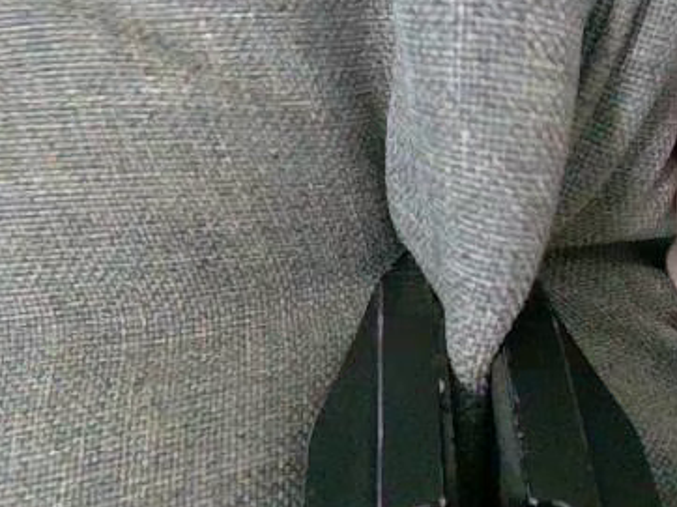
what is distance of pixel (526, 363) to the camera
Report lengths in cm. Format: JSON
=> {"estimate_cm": 7.6}
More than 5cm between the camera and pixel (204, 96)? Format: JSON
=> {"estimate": true}
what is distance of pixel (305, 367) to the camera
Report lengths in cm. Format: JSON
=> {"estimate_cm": 9.2}
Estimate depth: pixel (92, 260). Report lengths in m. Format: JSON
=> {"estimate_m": 0.089}
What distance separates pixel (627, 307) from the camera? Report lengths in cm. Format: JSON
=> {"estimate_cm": 11.2}
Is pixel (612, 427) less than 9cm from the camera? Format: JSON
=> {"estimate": true}
